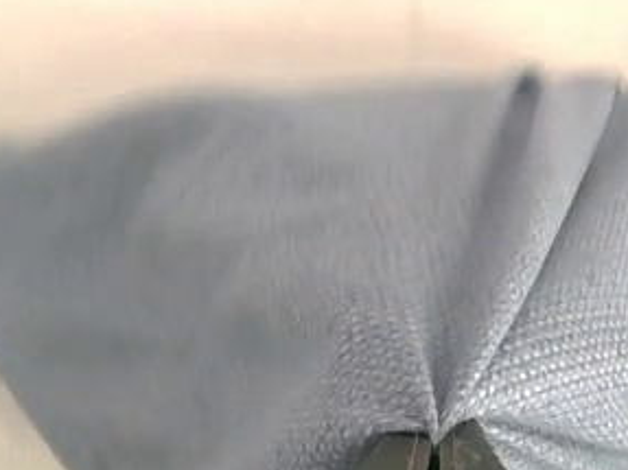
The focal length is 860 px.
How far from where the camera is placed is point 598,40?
75.1 cm

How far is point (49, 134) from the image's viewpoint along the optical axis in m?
0.546

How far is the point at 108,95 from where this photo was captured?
1.855 feet

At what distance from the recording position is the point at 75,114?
1.820ft

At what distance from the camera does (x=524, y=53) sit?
0.711 metres

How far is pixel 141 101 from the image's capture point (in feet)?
1.877

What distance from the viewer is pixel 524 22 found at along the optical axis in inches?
28.29
